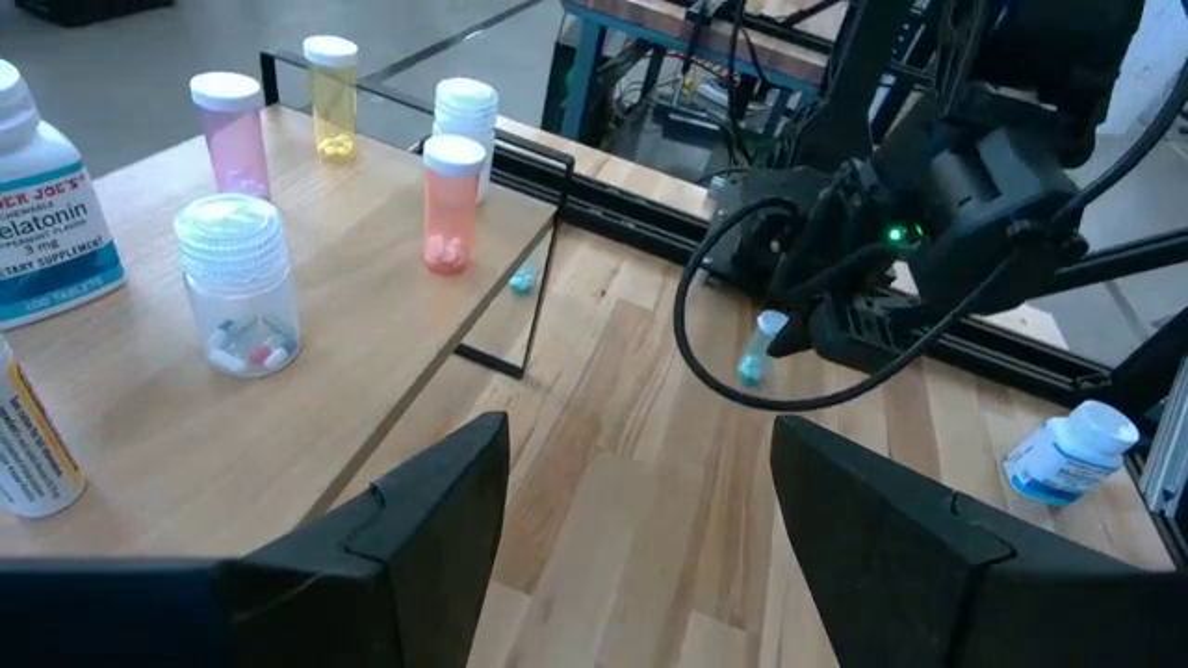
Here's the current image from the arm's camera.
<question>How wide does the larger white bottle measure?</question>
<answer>around 5.7 cm</answer>
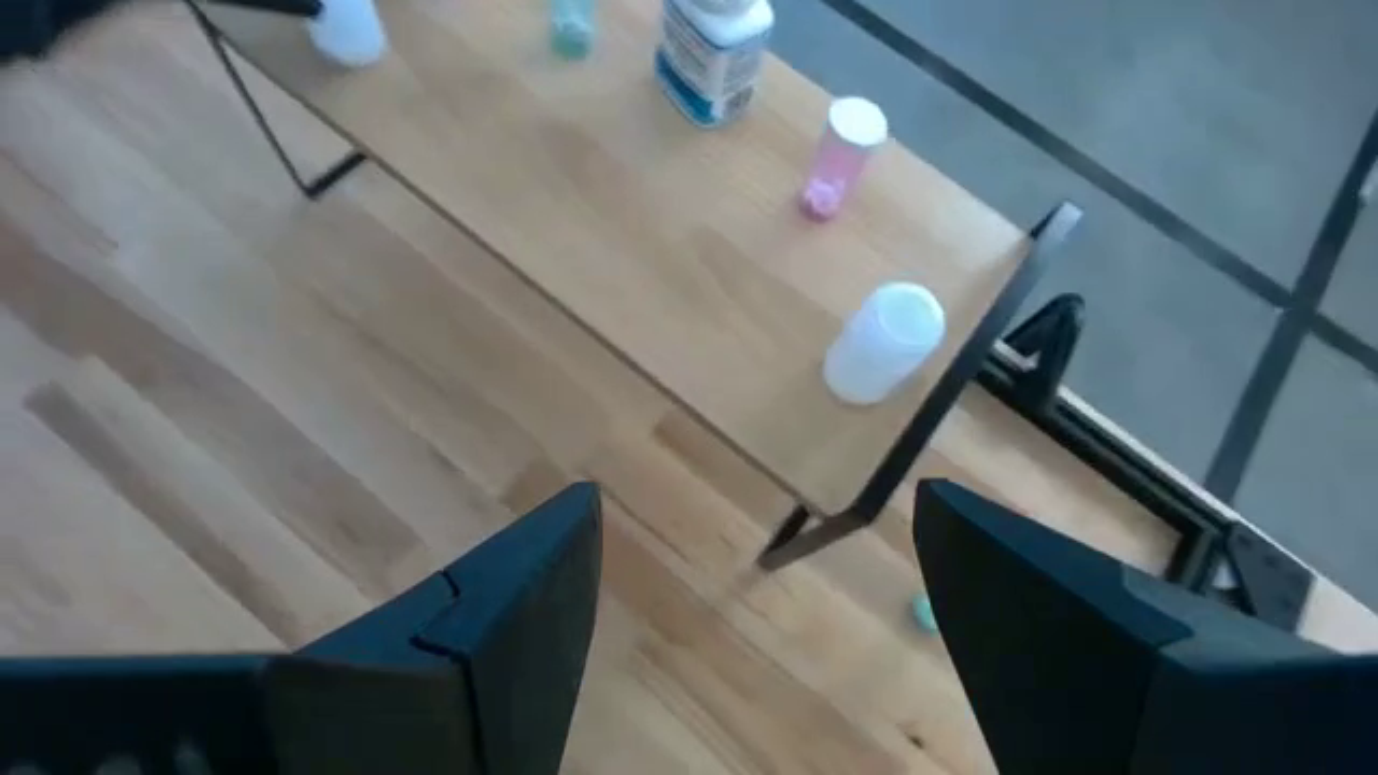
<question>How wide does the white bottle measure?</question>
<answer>around 3.3 cm</answer>
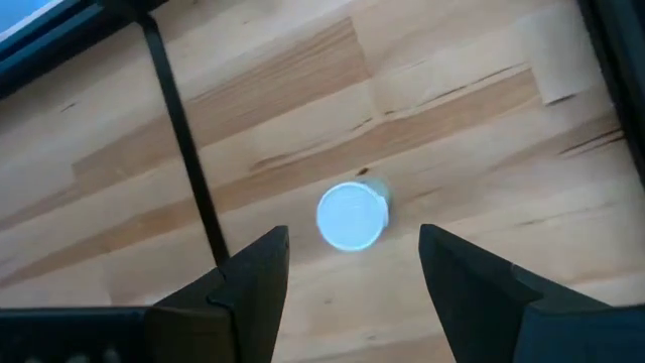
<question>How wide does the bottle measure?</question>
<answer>around 2.9 cm</answer>
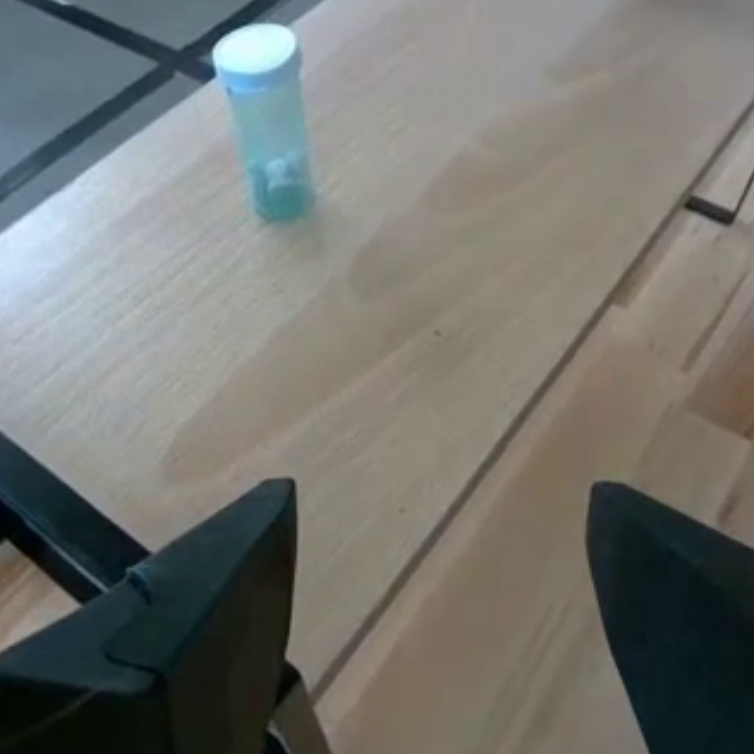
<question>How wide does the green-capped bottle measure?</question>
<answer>around 2.4 cm</answer>
